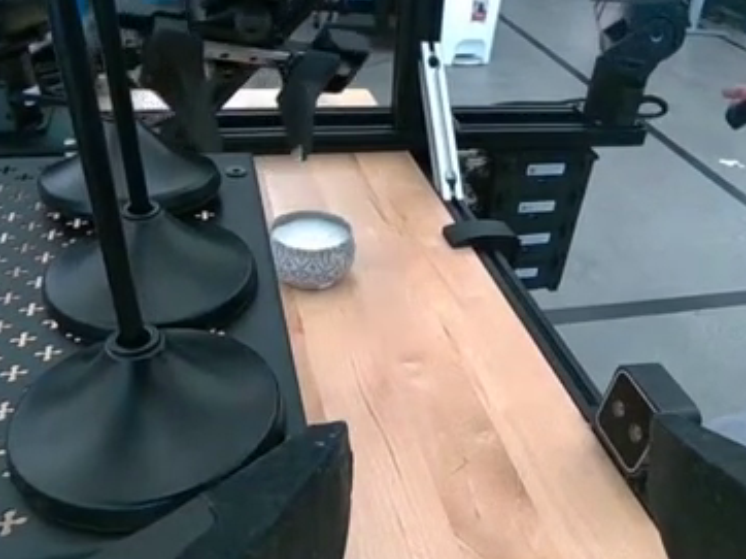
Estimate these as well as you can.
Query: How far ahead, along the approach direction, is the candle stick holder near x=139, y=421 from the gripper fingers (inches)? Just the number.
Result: 1.9
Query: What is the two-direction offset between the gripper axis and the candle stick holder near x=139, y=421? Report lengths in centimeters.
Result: left by 8.4, then down by 2.0
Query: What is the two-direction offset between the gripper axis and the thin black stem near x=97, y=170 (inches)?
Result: left by 3.3, then up by 1.6
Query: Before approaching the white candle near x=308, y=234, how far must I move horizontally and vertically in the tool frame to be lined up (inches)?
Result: left by 4.3, then down by 1.6
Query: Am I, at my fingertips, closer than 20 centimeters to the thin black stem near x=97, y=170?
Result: Yes.
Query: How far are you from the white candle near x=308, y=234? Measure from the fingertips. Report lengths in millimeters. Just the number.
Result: 393
